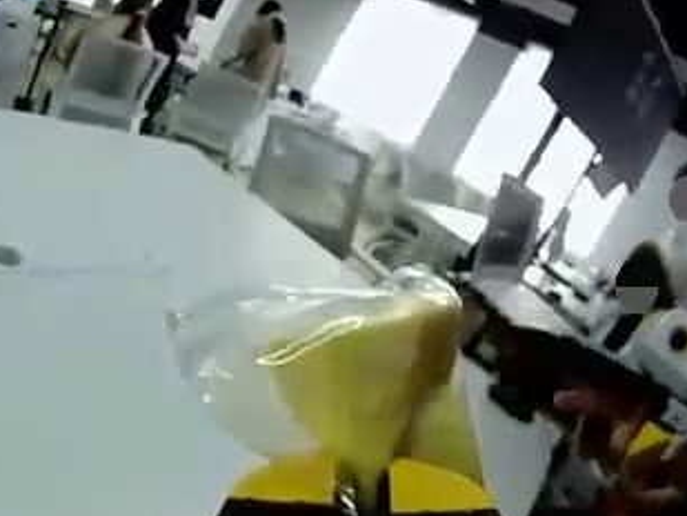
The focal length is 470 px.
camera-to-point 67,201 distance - 2.0 ft.
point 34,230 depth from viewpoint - 1.7 ft.
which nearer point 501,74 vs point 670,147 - Point 670,147.
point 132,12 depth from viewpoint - 6.6 ft.
